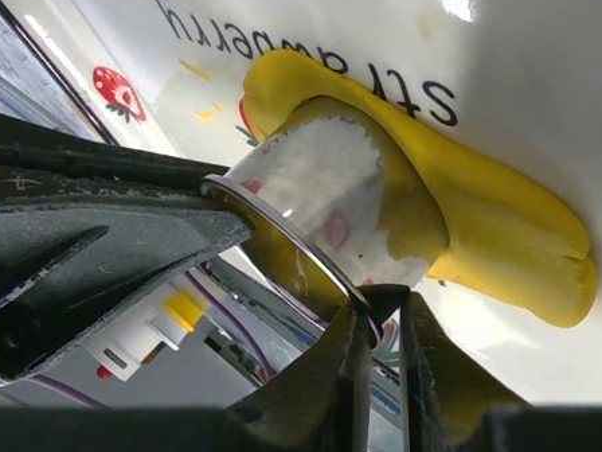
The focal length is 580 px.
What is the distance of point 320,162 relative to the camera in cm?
13.2

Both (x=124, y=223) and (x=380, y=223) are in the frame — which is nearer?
(x=380, y=223)

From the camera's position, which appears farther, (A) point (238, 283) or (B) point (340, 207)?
(A) point (238, 283)

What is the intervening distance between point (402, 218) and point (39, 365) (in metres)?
0.108

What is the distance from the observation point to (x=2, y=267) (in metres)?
0.159

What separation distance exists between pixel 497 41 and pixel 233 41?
0.089 meters

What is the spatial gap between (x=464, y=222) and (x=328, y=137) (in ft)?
0.121

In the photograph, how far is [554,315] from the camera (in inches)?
4.92

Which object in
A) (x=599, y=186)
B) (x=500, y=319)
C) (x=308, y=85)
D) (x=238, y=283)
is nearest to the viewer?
(x=599, y=186)

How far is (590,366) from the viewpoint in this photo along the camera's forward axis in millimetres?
146

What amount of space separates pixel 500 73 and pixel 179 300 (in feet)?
2.930

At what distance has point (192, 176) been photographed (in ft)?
0.519

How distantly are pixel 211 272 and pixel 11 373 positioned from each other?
1.103 feet

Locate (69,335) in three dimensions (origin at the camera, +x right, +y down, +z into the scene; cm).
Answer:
(-6.2, 3.0, 17.0)

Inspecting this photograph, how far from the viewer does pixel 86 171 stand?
0.154m

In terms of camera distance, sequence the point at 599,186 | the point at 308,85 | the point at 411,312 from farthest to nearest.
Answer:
the point at 308,85 > the point at 411,312 > the point at 599,186

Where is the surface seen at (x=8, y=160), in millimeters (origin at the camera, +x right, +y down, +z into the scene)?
(-69, -16, 150)

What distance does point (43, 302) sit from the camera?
171 millimetres

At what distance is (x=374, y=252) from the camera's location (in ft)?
0.421

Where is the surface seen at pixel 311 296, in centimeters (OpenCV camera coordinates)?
(0.3, 2.0, 16.4)

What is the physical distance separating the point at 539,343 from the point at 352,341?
0.267ft

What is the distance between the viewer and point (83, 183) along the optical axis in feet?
0.483
